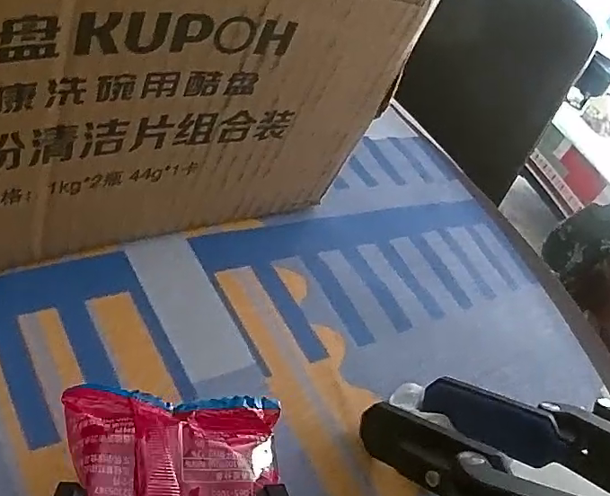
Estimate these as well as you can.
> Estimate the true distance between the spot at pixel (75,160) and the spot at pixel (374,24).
10.3cm
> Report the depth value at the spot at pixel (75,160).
14.6cm
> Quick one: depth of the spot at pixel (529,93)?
61.7cm
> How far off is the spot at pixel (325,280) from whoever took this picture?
22.4cm
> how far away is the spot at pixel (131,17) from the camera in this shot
12.1cm
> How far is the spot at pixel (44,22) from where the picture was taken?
10.7cm
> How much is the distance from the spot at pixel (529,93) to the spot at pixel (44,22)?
62.4cm
